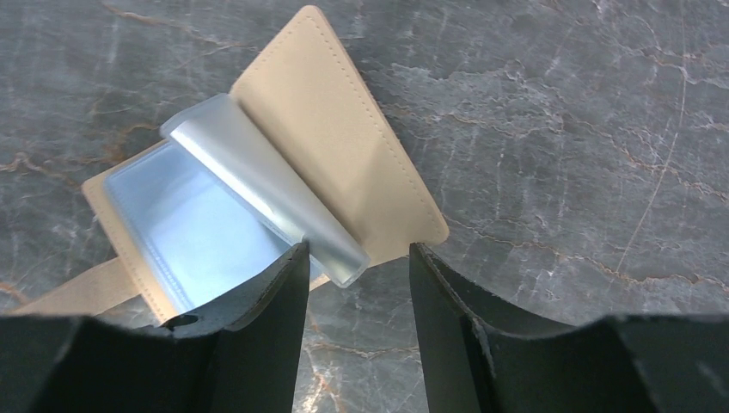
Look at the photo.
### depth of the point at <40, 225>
The point at <40, 225> sits about 18.9 cm away.

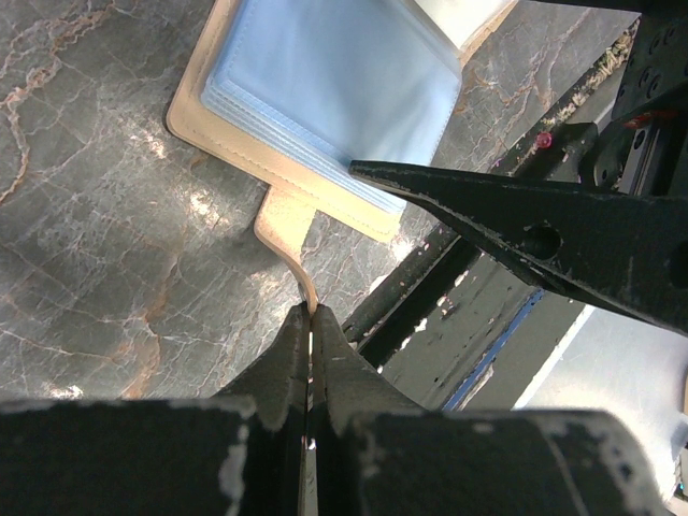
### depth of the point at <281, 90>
The point at <281, 90> sits about 14.5 cm away.

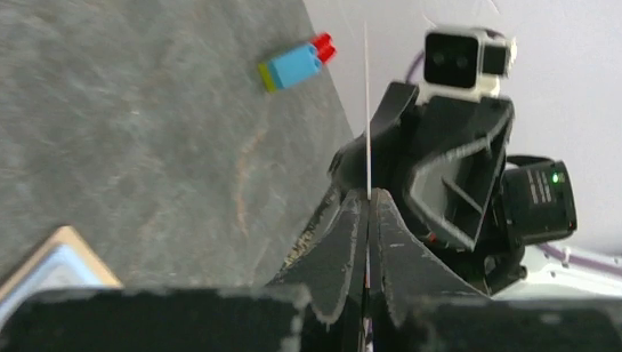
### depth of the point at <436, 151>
The point at <436, 151> sits about 25.9 cm away.

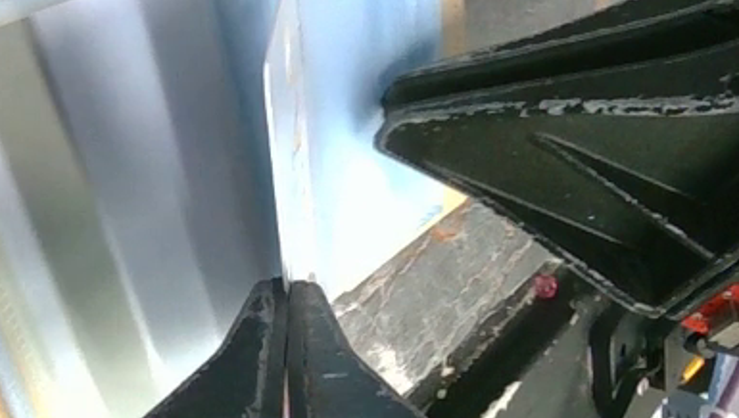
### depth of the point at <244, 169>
The point at <244, 169> sits about 18.5 cm away.

